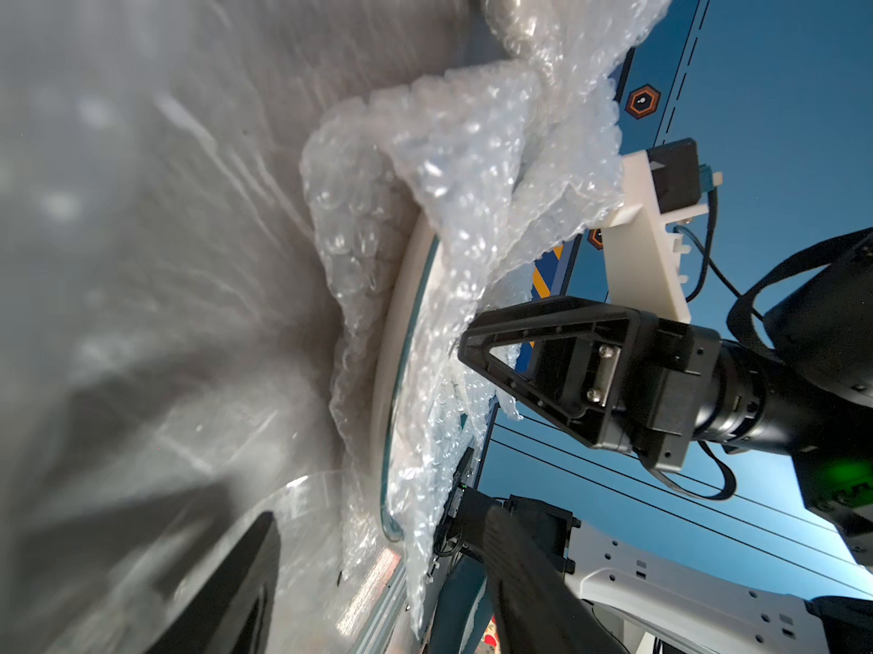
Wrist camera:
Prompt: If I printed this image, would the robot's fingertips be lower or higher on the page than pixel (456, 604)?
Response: higher

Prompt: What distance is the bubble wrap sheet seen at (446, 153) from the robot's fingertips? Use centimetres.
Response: 8.6

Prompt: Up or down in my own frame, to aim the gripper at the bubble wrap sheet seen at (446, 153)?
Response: up

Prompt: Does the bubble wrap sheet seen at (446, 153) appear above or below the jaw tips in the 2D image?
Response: above

